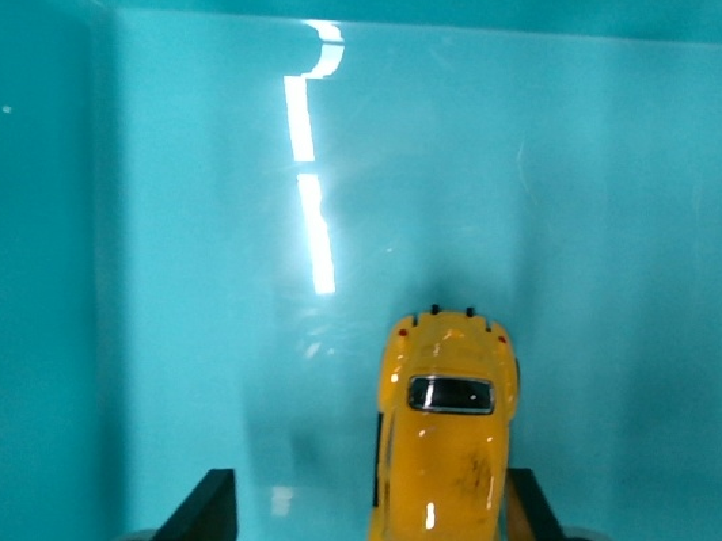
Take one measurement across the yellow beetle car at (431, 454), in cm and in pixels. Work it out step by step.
Physical span: about 3.8 cm
Endpoints: (376, 451), (506, 460)
Apparent span = sqrt((506 - 376)^2 + (460 - 451)^2) = 130 px
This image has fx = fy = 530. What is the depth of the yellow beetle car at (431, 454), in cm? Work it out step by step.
Distance = focal length * physical span / apparent span = 530 * 3.8 / 130 = 15.5 cm
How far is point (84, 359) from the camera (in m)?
0.19
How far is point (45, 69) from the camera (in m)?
0.16
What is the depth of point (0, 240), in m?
0.15
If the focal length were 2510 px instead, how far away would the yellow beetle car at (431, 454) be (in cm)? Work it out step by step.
Distance = focal length * physical span / apparent span = 2510 * 3.8 / 130 = 73.4 cm
